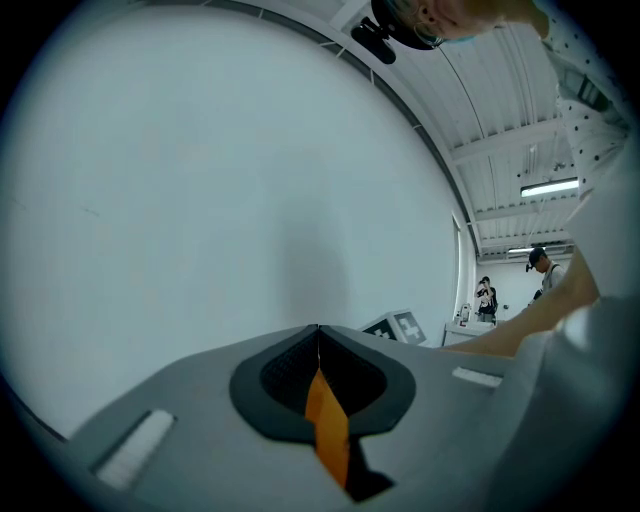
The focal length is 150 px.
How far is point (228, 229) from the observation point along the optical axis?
1.032ft

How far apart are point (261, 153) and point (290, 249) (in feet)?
0.95

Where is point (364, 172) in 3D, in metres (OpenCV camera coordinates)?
(0.191, -0.360, 0.603)

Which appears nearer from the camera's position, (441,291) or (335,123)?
(335,123)

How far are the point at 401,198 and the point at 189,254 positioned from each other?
37.16 inches

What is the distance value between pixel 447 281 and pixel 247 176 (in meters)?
1.70

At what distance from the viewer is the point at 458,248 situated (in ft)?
7.87

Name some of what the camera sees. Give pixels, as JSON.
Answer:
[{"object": "orange fabric", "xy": [328, 425]}]

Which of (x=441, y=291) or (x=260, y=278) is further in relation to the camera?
(x=441, y=291)

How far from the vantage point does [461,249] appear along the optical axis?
8.127 ft

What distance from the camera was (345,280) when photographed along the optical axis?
49.1cm

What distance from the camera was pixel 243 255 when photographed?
330mm

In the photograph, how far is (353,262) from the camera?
20.35 inches

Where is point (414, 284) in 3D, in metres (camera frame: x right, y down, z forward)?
(0.529, 0.173, 0.768)

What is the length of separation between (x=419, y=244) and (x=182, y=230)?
107.9 cm

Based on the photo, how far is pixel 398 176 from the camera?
0.78 meters

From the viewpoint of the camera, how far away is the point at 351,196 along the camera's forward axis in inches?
21.29

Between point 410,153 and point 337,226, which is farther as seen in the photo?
point 410,153
